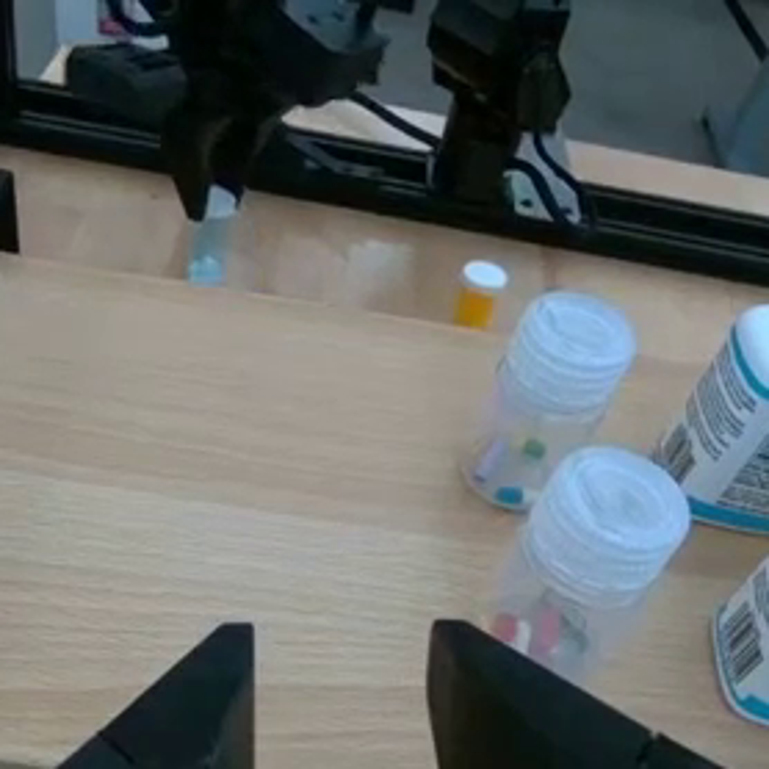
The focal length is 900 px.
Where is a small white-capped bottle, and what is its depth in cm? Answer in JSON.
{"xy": [571, 349], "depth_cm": 23.9}
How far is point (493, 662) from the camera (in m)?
0.091
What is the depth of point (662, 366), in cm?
33.6
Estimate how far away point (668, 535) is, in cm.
19.6
